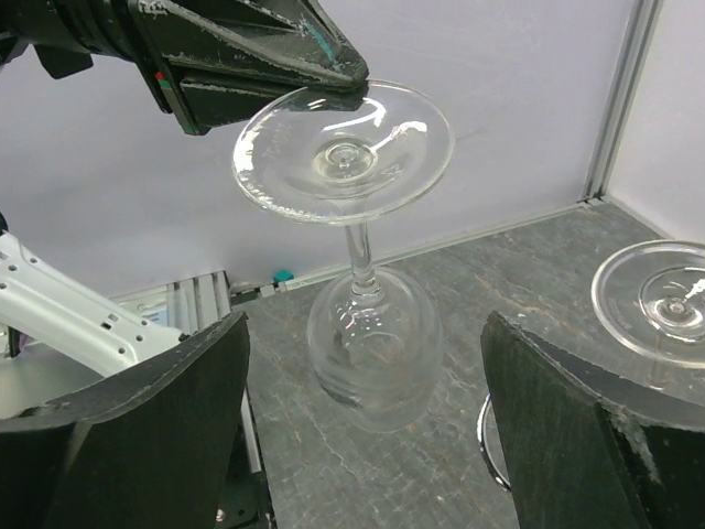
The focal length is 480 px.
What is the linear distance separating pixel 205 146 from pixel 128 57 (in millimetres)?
445

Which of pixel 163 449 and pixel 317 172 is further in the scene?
pixel 317 172

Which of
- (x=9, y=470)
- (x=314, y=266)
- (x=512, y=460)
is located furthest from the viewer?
(x=314, y=266)

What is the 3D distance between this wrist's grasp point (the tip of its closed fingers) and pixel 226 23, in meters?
0.123

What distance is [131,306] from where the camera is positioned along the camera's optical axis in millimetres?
731

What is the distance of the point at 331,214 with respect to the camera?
129 mm

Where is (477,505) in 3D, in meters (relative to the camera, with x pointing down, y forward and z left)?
(0.239, 0.466, -0.125)

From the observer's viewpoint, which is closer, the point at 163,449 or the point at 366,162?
the point at 163,449

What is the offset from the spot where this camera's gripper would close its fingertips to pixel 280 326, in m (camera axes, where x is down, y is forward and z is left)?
(0.071, 0.530, 0.105)

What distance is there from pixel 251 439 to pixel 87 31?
440 mm

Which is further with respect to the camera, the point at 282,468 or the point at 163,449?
the point at 282,468

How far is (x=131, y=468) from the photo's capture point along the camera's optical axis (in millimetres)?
76

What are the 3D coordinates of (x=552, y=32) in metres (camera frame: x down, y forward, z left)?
(-0.353, 0.710, -0.305)

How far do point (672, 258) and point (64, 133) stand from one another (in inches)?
25.51

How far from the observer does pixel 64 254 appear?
68.7 cm

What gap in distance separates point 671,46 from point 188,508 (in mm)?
893

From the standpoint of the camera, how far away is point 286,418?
56.1cm

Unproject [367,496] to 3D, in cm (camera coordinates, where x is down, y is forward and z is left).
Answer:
(23.6, 48.1, -1.6)

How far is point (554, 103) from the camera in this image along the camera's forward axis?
2.584 feet

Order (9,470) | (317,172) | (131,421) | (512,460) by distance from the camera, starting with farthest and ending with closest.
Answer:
(317,172) → (512,460) → (131,421) → (9,470)

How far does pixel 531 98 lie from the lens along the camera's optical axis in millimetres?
770

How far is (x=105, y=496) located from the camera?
69mm

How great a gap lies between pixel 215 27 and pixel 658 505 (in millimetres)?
177

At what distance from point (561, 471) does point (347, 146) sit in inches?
4.25

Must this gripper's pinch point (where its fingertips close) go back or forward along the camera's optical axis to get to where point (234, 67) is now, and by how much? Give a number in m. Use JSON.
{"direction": "forward", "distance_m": 0.023}

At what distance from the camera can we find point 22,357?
66.4 cm

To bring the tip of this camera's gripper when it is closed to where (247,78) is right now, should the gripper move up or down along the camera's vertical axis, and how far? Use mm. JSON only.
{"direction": "up", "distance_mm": 86}
